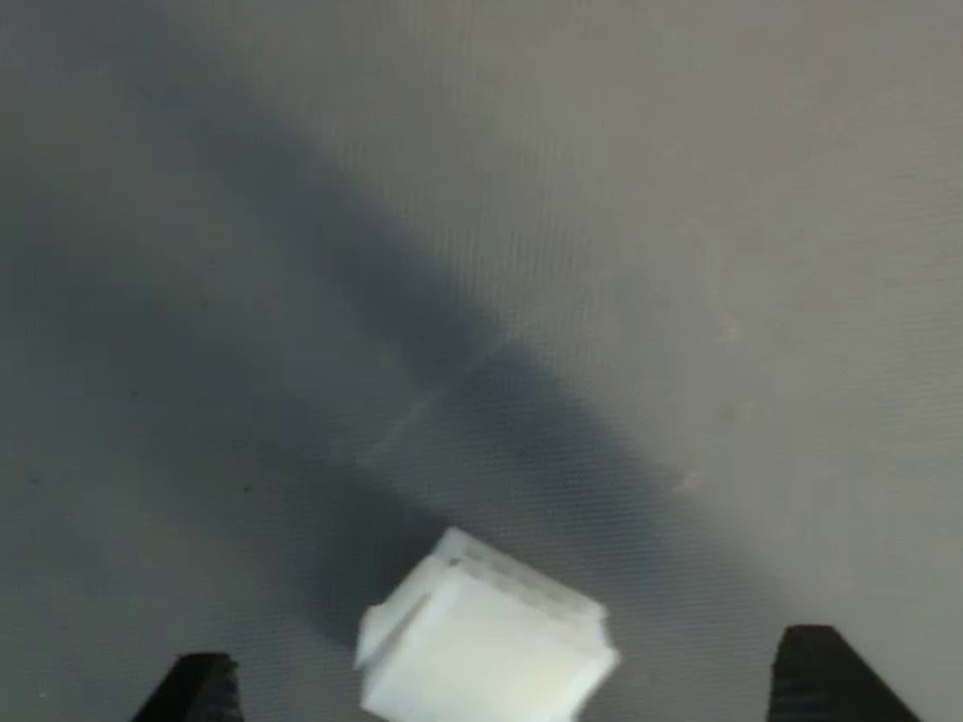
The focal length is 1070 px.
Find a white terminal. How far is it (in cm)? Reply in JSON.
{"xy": [486, 651], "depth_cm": 13.4}
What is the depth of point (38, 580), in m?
0.137
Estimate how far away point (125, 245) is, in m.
0.122
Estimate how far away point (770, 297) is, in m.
0.130
